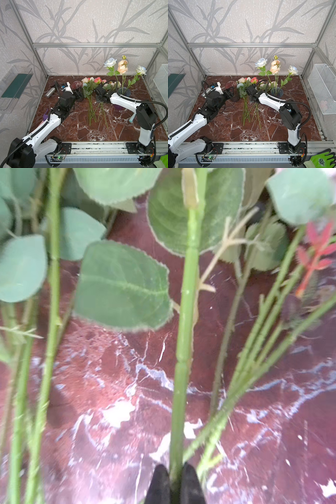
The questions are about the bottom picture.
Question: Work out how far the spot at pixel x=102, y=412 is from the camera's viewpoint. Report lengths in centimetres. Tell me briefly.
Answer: Seen from the camera, the spot at pixel x=102, y=412 lies at a depth of 18.7 centimetres.

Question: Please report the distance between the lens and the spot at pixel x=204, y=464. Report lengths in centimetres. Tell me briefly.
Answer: The spot at pixel x=204, y=464 appears at a camera distance of 17.3 centimetres.

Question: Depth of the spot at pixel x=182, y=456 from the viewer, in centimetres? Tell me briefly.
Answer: The estimated depth of the spot at pixel x=182, y=456 from the camera is 8.6 centimetres.

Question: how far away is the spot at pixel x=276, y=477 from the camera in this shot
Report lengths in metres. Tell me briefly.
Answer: The spot at pixel x=276, y=477 has a depth from the camera of 0.181 metres.

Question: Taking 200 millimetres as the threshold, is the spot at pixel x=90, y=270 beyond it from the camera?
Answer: No

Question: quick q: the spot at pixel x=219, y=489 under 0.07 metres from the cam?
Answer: No

